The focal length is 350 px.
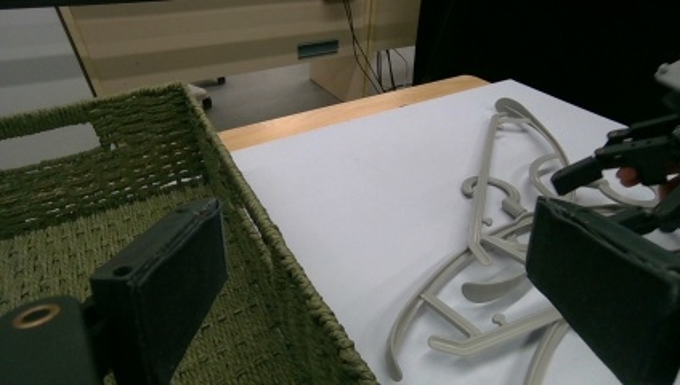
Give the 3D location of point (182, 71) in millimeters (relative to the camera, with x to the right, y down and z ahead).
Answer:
(-606, -463, 1323)

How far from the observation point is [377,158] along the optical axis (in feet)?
1.503

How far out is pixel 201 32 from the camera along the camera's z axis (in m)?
1.283

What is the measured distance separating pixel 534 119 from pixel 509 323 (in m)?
0.370

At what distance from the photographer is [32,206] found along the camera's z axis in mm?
316

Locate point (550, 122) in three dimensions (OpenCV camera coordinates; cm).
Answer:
(33.7, -11.2, 55.4)

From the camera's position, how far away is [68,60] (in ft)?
3.588

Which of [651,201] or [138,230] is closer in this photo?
[138,230]

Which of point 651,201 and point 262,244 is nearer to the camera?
point 262,244

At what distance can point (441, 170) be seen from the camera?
439 millimetres

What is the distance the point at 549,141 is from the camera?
1.607ft

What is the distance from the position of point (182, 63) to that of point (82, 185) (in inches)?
44.96

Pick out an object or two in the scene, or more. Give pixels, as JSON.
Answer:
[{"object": "hangers", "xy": [481, 233]}]

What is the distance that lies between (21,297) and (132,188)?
0.127 m

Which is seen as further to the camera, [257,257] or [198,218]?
[257,257]

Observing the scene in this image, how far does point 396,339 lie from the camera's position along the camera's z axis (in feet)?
0.822

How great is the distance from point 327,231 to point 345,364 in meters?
0.220

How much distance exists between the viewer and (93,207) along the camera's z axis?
0.344 metres
